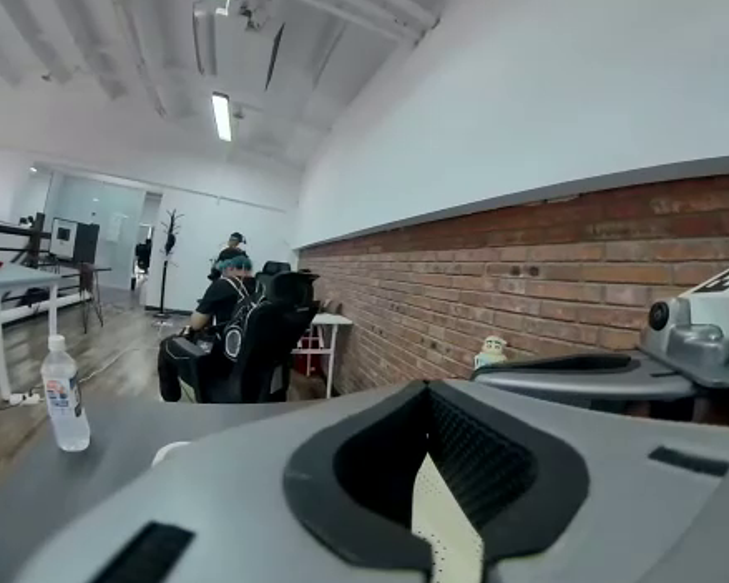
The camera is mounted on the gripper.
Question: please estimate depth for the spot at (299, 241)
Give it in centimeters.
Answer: Approx. 399.9 cm.

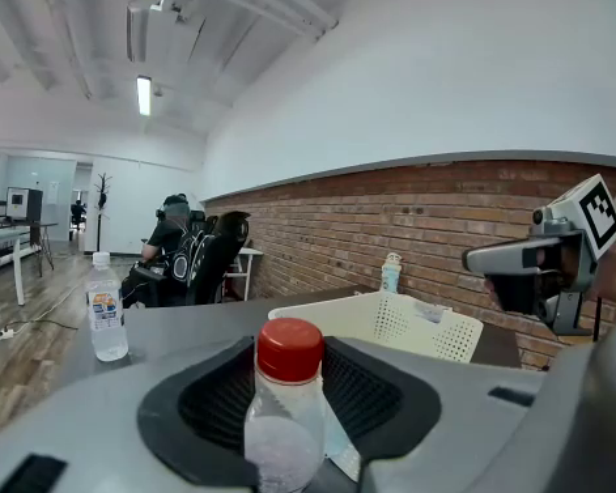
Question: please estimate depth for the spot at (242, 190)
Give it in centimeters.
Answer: Approx. 227.1 cm.

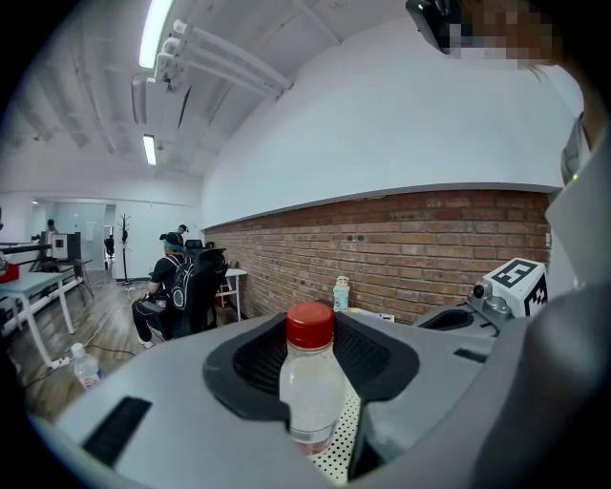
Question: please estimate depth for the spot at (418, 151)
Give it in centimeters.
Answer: Approx. 50.2 cm.

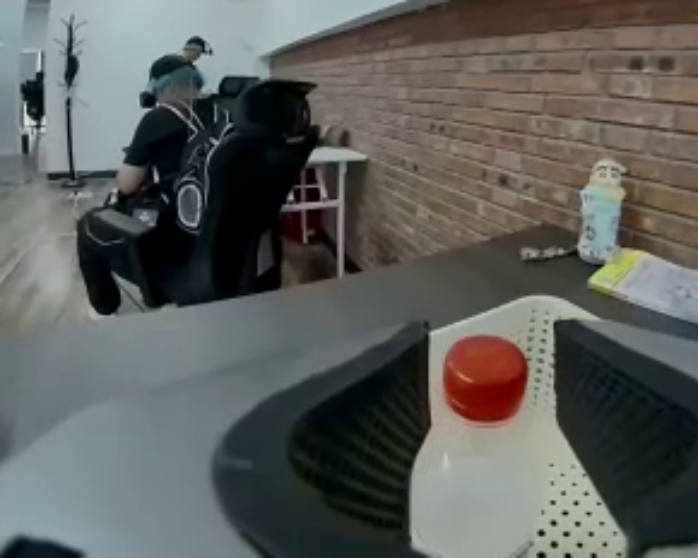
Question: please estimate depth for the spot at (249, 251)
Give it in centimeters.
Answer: Approx. 133.1 cm.

